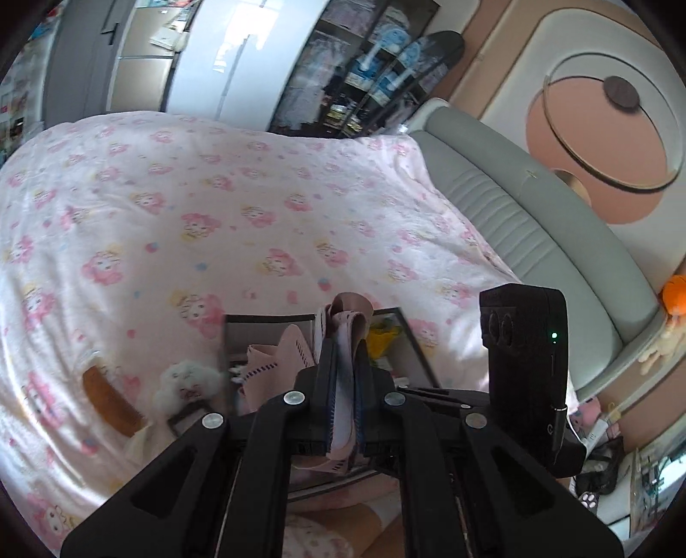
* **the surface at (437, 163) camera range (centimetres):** 108.8
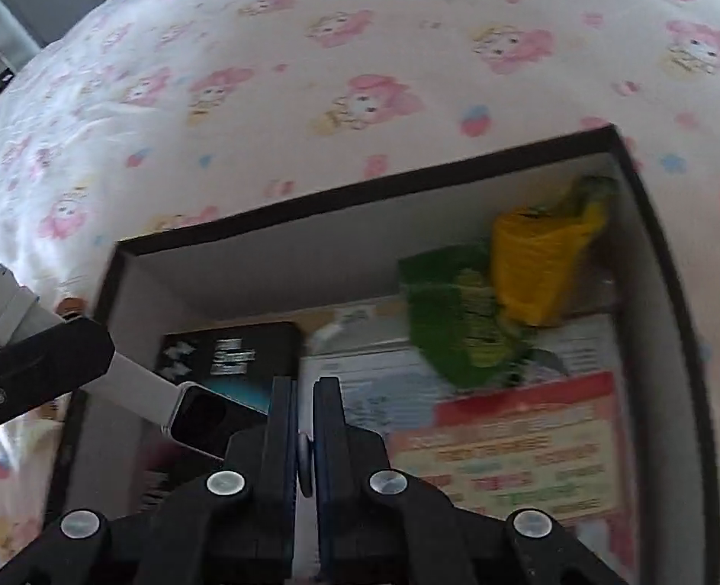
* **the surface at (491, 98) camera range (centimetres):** 35.4
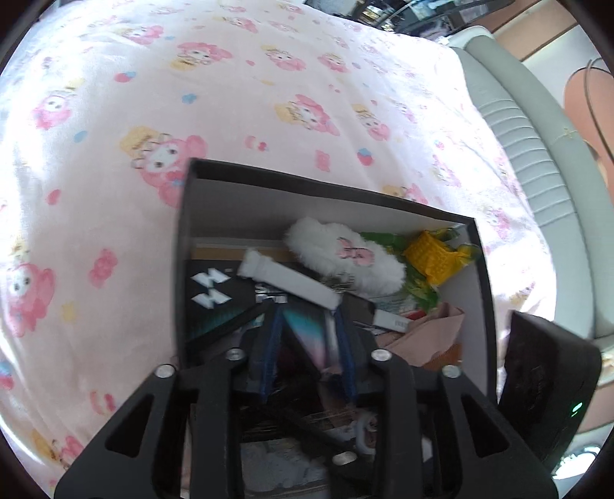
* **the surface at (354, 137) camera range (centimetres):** 32.9
